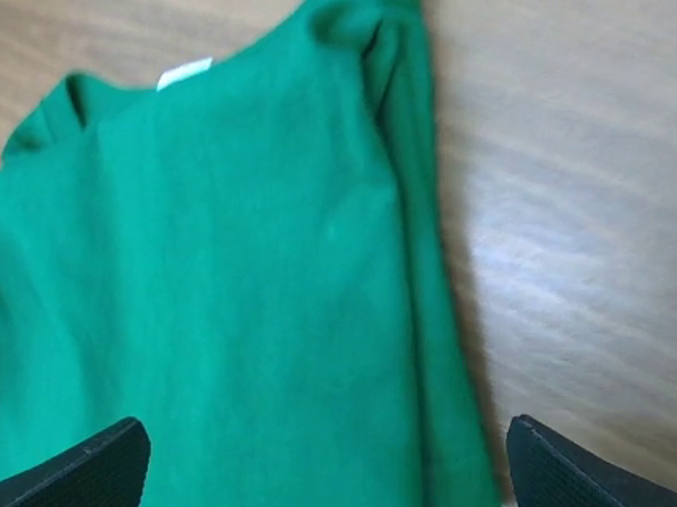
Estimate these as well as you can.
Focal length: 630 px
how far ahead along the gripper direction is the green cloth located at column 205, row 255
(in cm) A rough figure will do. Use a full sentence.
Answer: The approach depth from the fingertips to the green cloth is about 9 cm.
